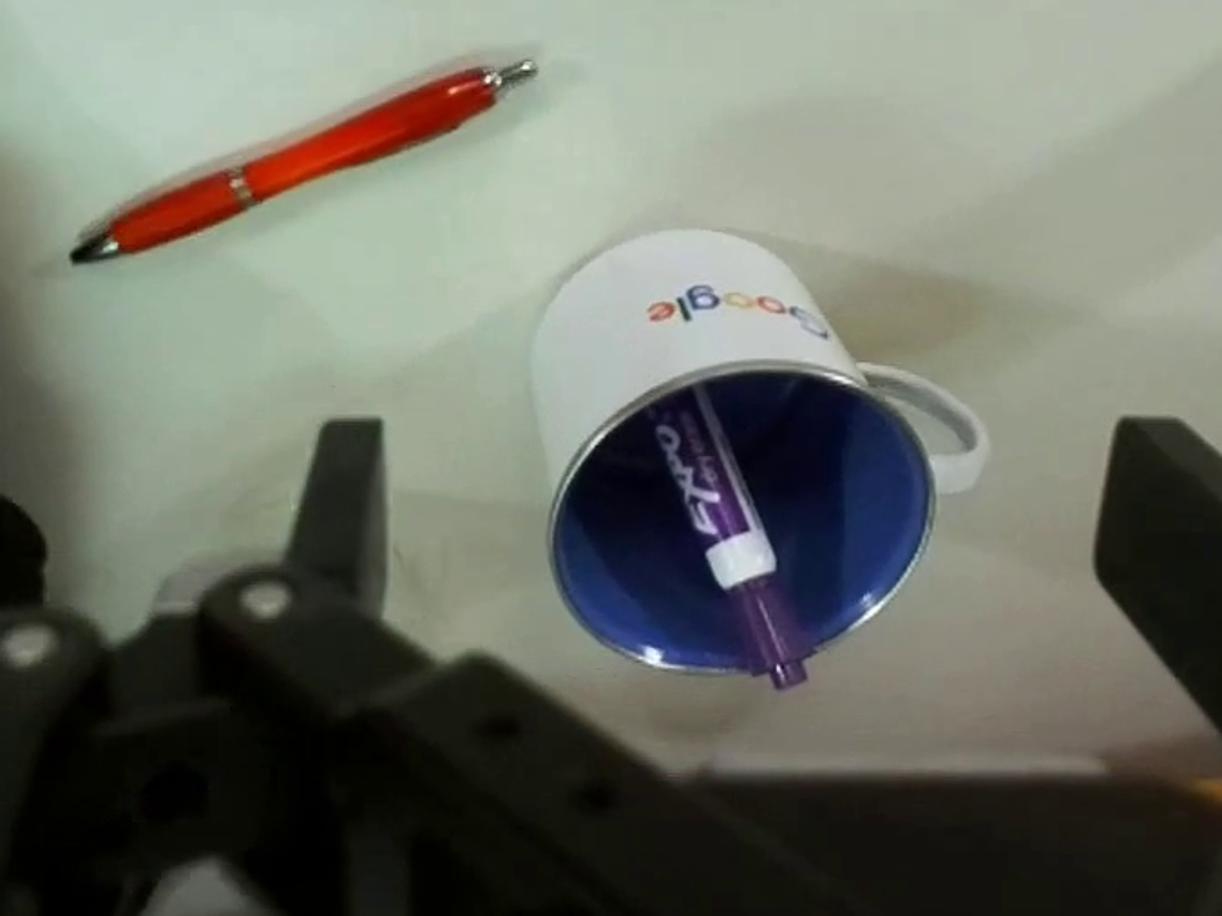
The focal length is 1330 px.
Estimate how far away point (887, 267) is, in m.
0.397
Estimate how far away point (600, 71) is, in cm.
36.0
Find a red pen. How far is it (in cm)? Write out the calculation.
Pixel: (402, 122)
Endpoints: (71, 258), (534, 67)
Span in the image = √((534 - 71)² + (258 - 67)²) = 501 px
Real span ≈ 13.7 cm
Depth = focal length · real span / span in the image = 1330 · 13.7 / 501 = 36.4 cm
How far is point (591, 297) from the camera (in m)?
0.366
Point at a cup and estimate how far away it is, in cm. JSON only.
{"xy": [685, 312], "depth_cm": 33.6}
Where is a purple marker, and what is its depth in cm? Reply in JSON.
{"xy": [676, 435], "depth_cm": 36.8}
